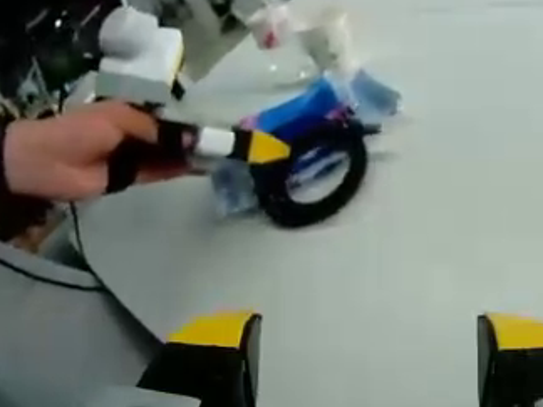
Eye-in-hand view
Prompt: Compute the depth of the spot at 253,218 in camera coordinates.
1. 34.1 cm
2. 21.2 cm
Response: 1

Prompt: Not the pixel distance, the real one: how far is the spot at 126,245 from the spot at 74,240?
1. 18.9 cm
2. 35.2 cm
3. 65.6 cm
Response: 1

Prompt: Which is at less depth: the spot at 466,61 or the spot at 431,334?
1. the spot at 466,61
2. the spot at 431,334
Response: 2

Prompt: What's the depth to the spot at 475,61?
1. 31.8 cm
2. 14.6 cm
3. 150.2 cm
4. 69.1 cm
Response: 1

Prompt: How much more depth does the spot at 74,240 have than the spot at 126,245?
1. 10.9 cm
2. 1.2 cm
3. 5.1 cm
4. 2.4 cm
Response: 1

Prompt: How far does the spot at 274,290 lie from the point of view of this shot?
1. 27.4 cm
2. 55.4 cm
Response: 1

